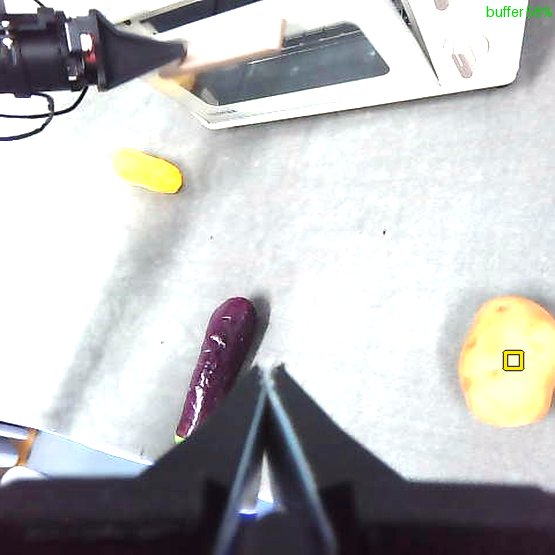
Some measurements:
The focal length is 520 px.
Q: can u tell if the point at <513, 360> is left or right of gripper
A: For the point at <513, 360>, it's right.
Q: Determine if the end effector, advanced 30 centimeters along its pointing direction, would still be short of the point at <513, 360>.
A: no
